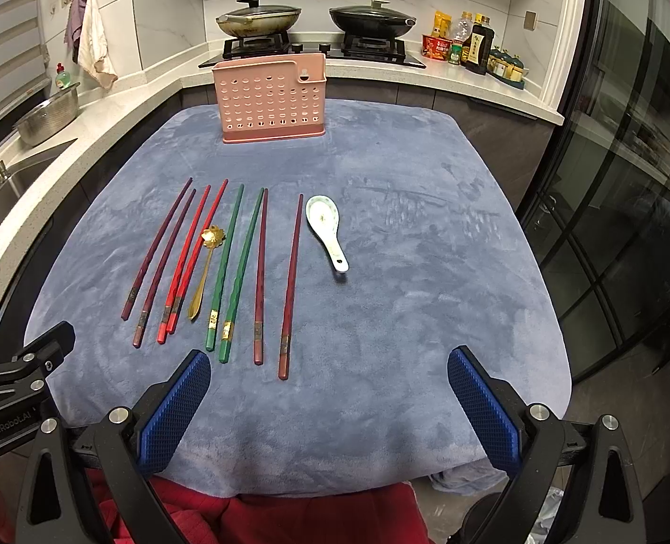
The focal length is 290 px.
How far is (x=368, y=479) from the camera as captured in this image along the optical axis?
0.18 metres

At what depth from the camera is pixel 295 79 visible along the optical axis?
1.293ft

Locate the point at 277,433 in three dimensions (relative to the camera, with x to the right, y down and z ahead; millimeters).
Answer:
(-44, 127, 203)

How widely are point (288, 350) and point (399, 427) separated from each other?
0.12 m

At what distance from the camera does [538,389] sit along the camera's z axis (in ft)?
0.74

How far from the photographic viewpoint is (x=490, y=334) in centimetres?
26.3

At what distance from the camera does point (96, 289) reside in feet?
0.90

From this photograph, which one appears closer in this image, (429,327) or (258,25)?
(429,327)

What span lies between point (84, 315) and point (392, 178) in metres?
0.46

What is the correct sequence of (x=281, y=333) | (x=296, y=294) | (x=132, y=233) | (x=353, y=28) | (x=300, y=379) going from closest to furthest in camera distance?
(x=300, y=379) → (x=281, y=333) → (x=296, y=294) → (x=132, y=233) → (x=353, y=28)

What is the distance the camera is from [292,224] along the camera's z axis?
346mm

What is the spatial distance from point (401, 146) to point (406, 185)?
0.12 meters

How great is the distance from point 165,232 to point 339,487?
1.135 feet

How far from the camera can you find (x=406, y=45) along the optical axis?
1017 mm

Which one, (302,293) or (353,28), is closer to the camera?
(302,293)

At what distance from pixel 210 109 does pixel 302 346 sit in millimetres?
628

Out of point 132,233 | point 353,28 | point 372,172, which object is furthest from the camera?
point 353,28

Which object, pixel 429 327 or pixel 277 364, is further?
pixel 429 327

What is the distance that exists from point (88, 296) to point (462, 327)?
0.43 meters

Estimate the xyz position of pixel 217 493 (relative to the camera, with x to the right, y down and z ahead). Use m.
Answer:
(-0.094, 0.180, 0.174)

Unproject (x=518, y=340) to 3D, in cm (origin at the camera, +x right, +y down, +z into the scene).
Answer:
(19.2, 7.2, 25.9)

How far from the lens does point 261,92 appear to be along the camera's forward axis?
40.1cm

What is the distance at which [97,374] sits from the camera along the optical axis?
0.698 ft
